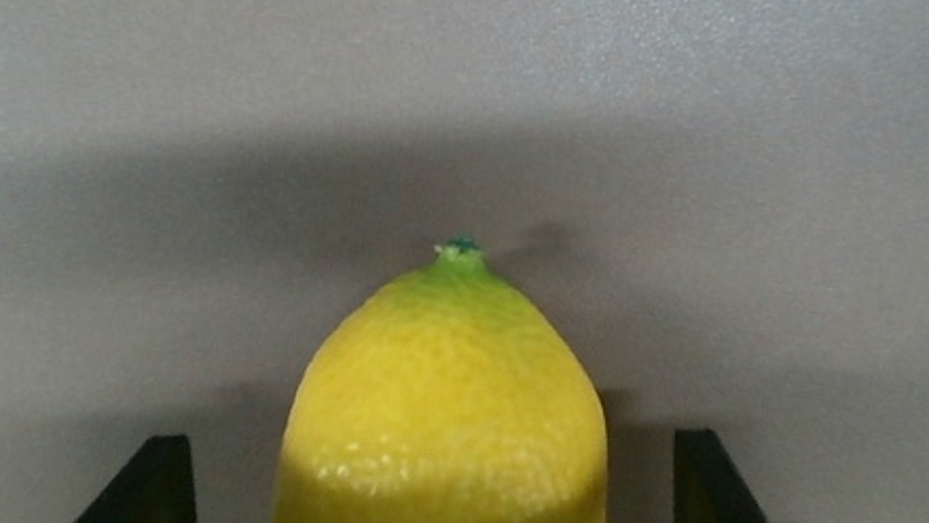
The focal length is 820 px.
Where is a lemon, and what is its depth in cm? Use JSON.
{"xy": [439, 498], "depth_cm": 12.1}
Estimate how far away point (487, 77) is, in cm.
16.2
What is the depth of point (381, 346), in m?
0.136
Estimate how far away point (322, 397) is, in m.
0.135
